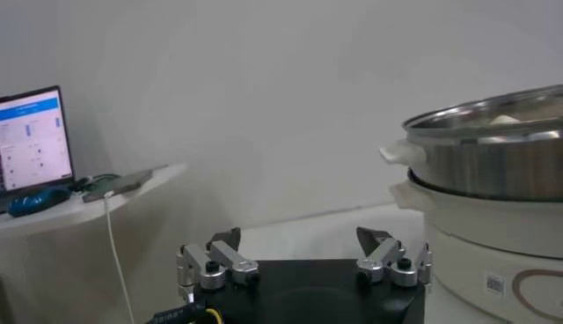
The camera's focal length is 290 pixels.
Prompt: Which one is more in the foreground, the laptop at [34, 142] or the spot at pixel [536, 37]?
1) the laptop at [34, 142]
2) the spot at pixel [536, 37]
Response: 2) the spot at pixel [536, 37]

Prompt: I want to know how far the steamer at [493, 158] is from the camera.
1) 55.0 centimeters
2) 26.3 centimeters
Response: 2) 26.3 centimeters

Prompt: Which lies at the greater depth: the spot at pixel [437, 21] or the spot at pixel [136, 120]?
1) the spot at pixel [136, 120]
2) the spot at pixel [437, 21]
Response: 1) the spot at pixel [136, 120]

